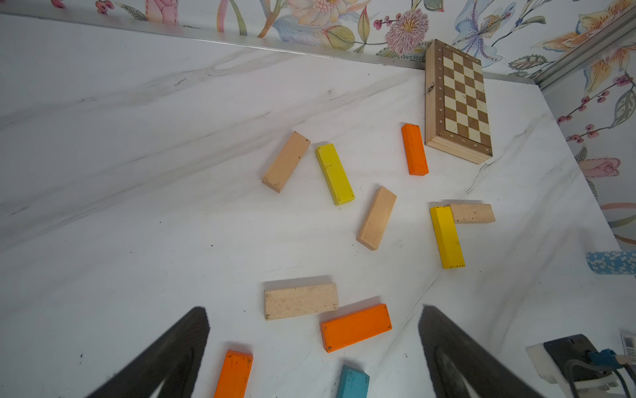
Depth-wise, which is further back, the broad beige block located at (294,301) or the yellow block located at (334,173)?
The more distant is the yellow block.
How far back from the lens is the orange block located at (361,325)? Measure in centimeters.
Roughly 27.3 centimeters from the viewpoint.
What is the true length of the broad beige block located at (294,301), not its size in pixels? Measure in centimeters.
close to 8.7 centimeters
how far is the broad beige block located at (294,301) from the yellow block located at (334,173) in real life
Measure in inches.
That's roughly 6.7 inches.
